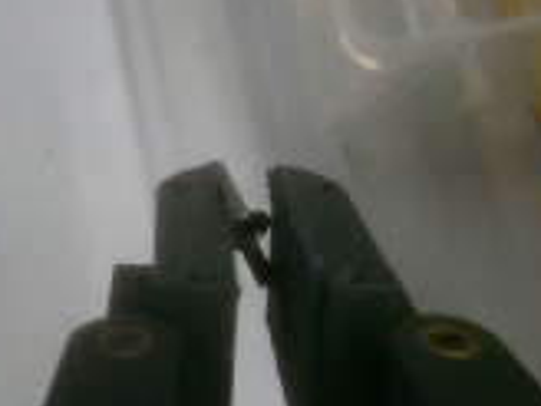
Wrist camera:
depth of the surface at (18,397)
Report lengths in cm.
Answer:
approx. 18.9 cm
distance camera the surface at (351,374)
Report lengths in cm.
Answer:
approx. 7.9 cm
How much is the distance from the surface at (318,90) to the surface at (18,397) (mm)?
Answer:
approx. 124 mm
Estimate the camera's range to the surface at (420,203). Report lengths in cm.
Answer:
approx. 22.3 cm
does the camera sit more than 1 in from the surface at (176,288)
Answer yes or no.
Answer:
yes
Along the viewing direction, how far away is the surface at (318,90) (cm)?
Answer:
approx. 22.1 cm
